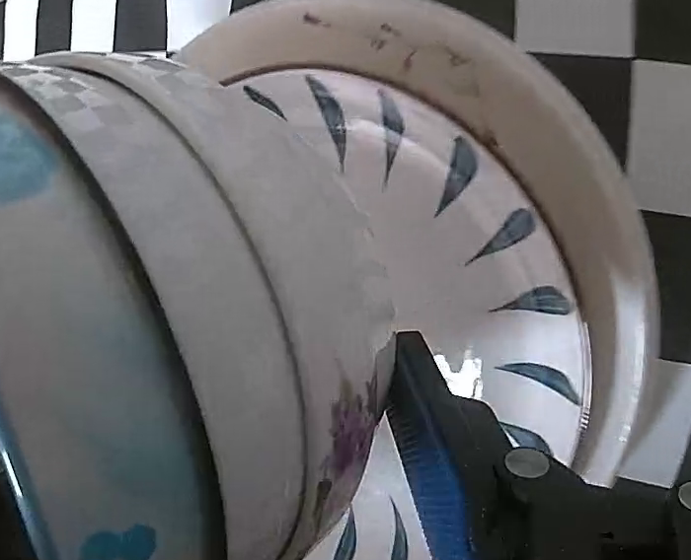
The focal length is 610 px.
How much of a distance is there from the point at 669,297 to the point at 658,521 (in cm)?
10.7

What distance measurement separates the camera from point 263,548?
0.293 ft

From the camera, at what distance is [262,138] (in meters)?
0.100

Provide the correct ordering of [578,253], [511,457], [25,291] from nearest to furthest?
[25,291] < [511,457] < [578,253]

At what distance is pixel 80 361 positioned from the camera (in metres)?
0.064

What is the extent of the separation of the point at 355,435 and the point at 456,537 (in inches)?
1.04

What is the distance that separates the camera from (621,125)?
168 mm

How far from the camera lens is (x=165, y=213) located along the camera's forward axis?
3.05 inches

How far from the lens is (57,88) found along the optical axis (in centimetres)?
8.0

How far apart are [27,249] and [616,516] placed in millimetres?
92

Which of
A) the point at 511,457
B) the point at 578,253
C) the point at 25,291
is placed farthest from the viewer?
the point at 578,253

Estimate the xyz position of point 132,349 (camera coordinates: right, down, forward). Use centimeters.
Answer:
(-2.5, 0.9, 7.0)

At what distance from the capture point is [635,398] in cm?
15.2

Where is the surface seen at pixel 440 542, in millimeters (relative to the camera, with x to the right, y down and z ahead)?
(17, 43, 92)

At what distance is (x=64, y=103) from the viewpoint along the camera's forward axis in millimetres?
77

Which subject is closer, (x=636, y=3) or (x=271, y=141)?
(x=271, y=141)

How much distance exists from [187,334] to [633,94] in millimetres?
155

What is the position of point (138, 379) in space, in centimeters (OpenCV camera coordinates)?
(-2.5, 1.3, 7.0)

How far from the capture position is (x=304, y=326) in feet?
0.296

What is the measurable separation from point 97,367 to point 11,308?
0.040 feet

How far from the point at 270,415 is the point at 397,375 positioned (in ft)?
0.136

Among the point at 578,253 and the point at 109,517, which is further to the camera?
the point at 578,253

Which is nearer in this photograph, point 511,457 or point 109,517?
point 109,517
